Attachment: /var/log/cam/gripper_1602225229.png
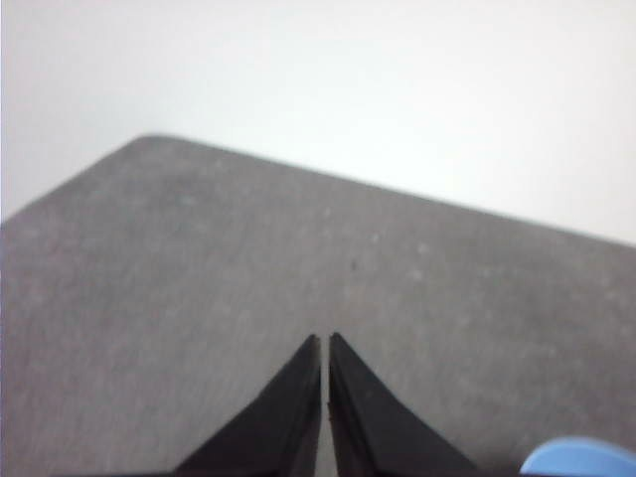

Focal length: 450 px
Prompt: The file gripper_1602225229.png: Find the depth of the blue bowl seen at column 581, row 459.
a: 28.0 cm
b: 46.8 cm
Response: a

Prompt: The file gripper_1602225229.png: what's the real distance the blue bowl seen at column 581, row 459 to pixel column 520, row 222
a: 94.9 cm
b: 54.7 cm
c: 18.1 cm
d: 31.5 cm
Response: b

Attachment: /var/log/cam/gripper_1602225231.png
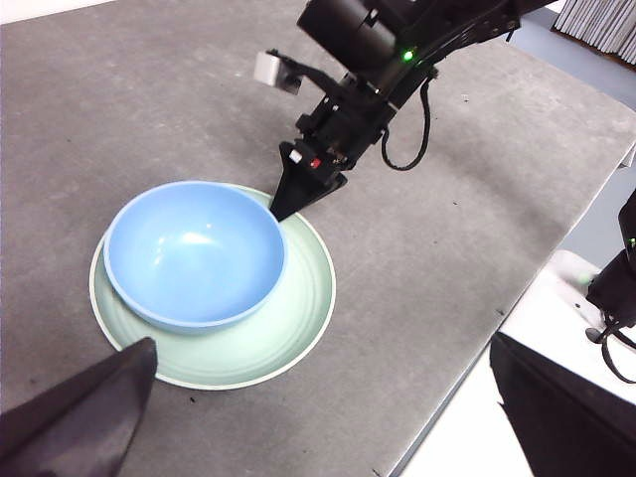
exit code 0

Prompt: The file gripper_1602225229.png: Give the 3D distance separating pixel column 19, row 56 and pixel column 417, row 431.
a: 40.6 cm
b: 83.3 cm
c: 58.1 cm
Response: b

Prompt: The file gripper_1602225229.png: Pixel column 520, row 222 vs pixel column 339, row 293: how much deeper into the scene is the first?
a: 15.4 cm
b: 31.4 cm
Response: b

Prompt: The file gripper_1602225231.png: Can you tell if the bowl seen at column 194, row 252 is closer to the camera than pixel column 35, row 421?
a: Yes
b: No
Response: b

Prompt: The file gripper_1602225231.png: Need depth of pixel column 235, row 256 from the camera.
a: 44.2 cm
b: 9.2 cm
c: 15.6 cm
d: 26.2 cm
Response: a

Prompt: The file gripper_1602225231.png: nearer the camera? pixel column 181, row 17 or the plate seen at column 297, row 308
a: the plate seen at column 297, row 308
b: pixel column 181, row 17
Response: a

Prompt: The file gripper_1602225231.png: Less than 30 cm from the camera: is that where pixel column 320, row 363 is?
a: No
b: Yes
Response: a

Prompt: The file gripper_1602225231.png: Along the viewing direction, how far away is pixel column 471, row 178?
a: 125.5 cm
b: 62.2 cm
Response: b

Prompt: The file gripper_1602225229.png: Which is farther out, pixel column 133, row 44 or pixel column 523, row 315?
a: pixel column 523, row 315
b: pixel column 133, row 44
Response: b

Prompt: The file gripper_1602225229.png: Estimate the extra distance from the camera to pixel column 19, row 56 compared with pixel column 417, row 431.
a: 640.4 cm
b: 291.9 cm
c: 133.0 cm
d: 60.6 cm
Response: d

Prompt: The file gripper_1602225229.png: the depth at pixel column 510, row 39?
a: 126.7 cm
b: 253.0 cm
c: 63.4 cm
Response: c

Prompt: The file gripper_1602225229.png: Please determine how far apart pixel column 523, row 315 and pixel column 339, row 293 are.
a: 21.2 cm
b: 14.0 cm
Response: a

